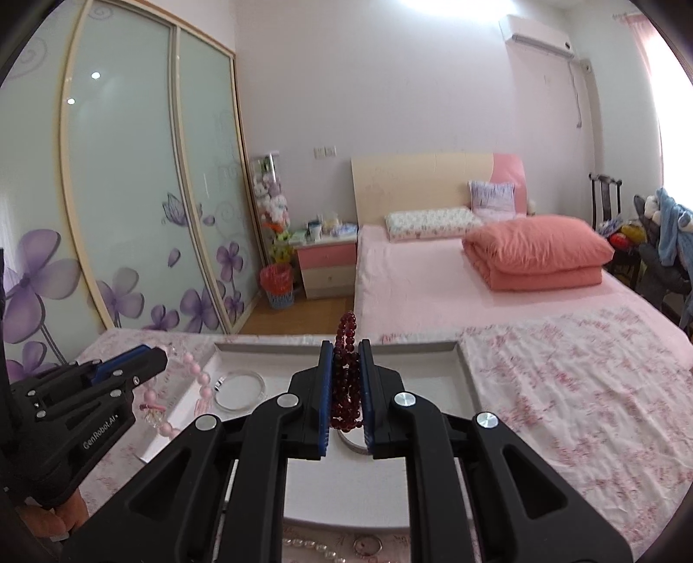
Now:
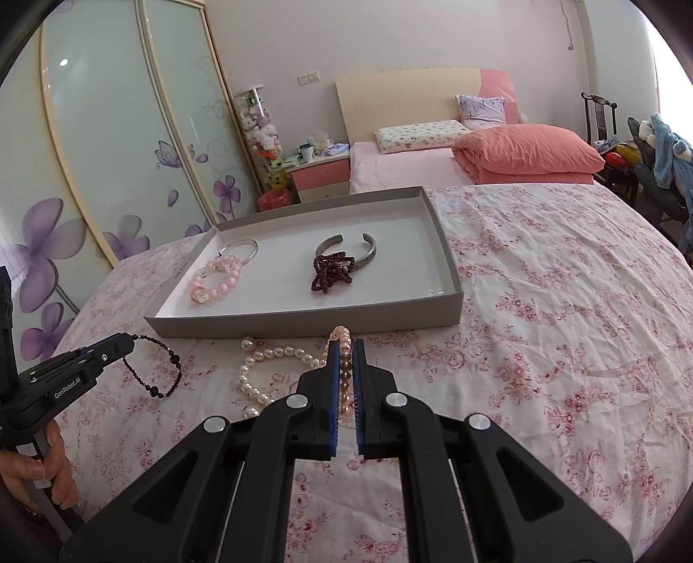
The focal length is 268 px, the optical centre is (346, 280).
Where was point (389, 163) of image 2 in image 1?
[398, 253]
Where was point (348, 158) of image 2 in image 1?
[355, 242]
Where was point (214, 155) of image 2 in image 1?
[222, 219]
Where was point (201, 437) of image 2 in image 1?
on the gripper
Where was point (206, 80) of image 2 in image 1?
[224, 137]
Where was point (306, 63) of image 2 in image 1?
[325, 135]
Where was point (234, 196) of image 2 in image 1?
[236, 265]
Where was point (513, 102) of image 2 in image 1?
[523, 187]
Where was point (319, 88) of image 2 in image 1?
[334, 164]
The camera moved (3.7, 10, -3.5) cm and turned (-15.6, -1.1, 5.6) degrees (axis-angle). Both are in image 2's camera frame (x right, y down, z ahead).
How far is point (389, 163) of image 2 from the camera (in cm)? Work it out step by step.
In image 1: (398, 253)
Lens distortion: too large to triangulate
Depth by eye ≈ 143.9 cm
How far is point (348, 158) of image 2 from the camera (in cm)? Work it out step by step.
In image 1: (355, 242)
Lens distortion: too large to triangulate
Depth by eye ≈ 177.6 cm
